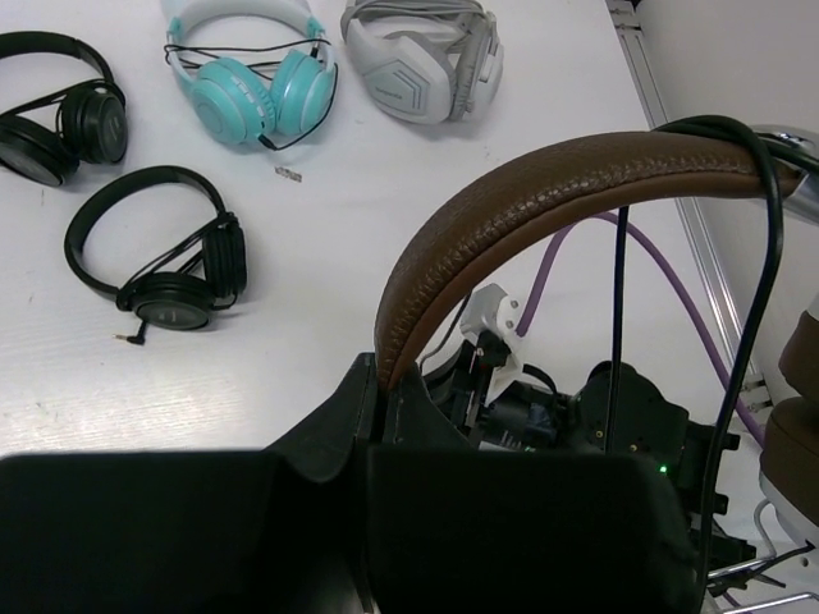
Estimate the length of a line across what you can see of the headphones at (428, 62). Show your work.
Real span ~ 17.4 cm
Edge pixels: (352, 62), (502, 62)
Span in pixels = 502 - 352 = 150 px
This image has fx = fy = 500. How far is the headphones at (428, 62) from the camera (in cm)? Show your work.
Depth = focal length * real span / span in pixels = 500 * 17.4 / 150 = 58.0 cm
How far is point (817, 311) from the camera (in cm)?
15.2
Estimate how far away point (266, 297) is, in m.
0.522
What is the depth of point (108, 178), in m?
0.503
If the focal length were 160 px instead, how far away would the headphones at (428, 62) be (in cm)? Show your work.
Depth = focal length * real span / span in pixels = 160 * 17.4 / 150 = 18.6 cm
